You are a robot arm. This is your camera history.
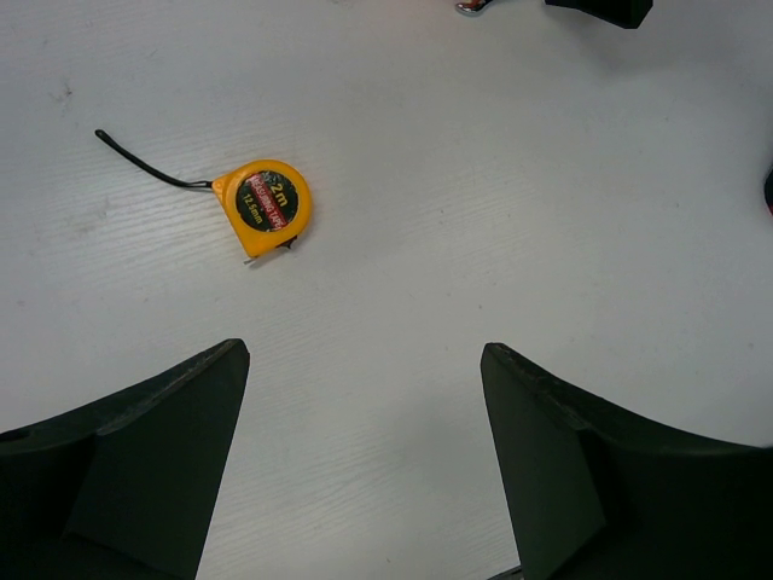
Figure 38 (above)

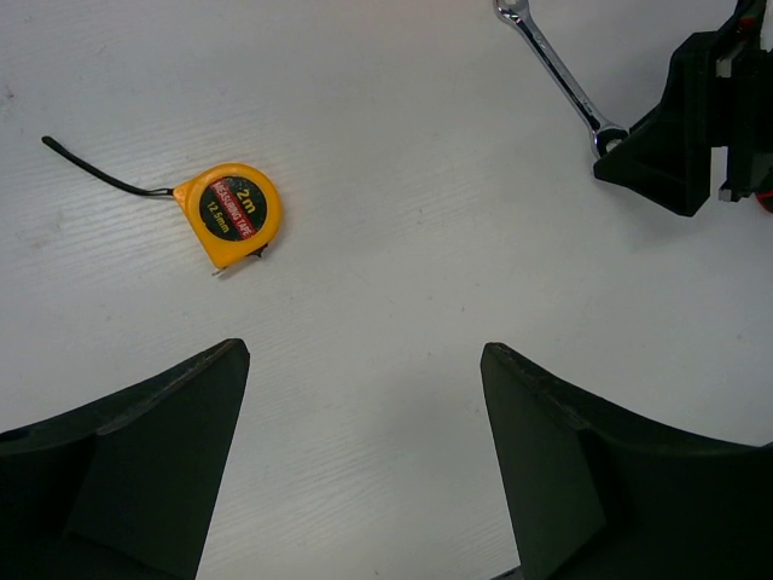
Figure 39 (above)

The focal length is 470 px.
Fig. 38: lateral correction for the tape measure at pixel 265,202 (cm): left: 7.1
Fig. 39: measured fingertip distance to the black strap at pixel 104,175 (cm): 23.3
